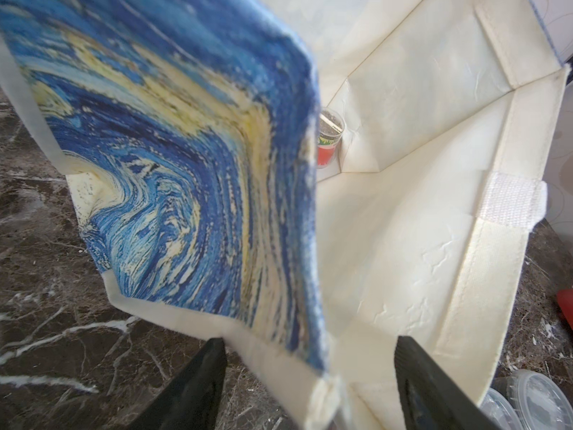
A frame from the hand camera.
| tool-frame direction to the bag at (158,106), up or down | up |
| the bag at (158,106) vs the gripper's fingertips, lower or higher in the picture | higher |
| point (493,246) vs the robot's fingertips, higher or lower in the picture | higher |
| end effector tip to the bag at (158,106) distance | 4.0 inches |
